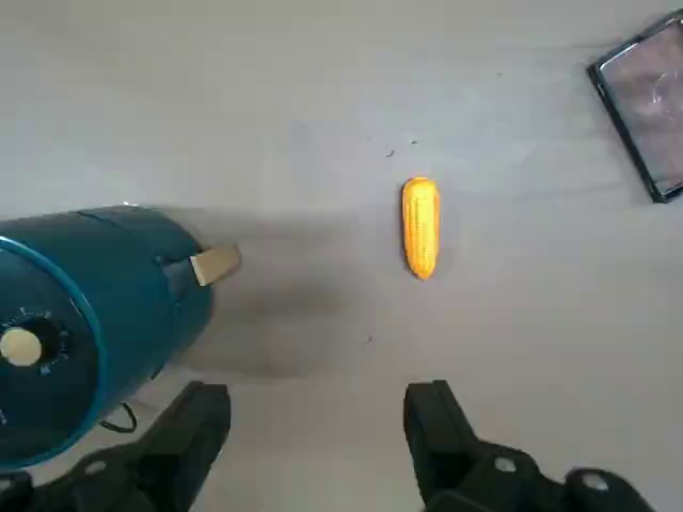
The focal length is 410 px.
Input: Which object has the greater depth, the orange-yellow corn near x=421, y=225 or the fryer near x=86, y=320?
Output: The orange-yellow corn
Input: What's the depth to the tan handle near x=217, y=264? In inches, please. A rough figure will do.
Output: Roughly 20 inches
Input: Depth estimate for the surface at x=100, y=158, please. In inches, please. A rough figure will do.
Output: Roughly 22 inches
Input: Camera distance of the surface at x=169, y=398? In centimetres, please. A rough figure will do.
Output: Roughly 62 centimetres
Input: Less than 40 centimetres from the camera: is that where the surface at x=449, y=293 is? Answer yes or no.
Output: No
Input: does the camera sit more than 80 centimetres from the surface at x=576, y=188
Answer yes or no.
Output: No
